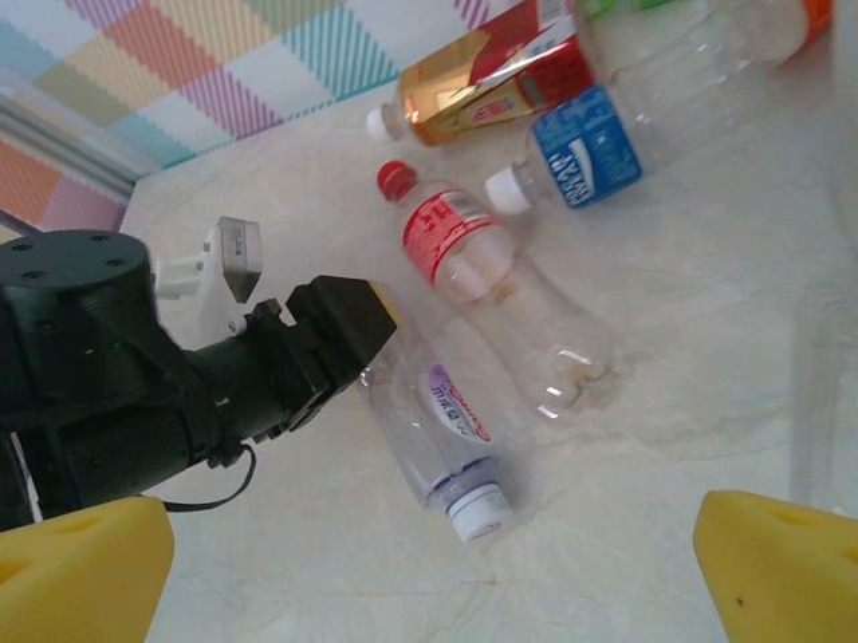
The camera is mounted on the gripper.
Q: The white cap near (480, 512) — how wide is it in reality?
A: 0.032 m
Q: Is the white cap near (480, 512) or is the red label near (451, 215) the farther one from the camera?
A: The red label
